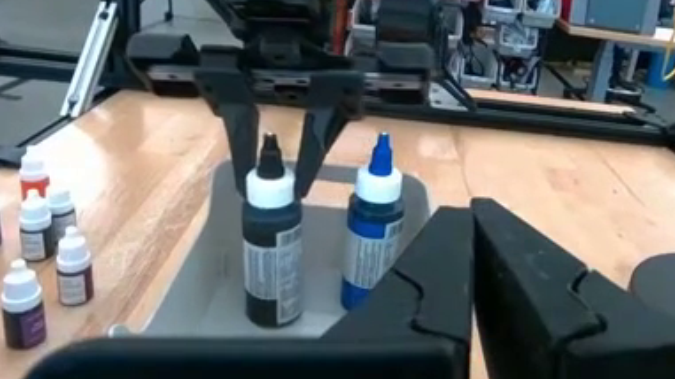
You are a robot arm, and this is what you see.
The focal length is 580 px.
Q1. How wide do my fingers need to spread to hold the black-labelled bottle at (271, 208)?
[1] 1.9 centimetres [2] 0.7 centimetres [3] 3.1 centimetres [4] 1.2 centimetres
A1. [3] 3.1 centimetres

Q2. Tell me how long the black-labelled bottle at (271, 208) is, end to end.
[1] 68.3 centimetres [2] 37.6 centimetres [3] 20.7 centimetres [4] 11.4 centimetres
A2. [4] 11.4 centimetres

